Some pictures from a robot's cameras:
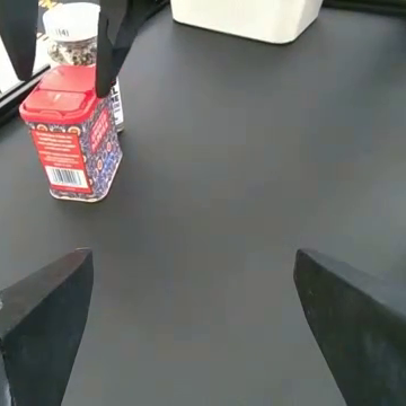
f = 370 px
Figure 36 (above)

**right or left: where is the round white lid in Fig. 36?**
left

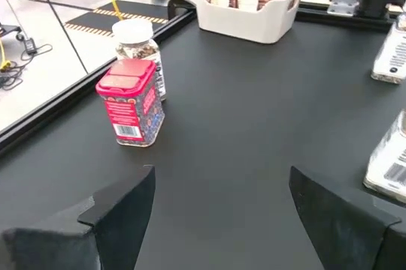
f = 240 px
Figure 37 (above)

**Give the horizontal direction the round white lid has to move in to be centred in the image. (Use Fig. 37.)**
right

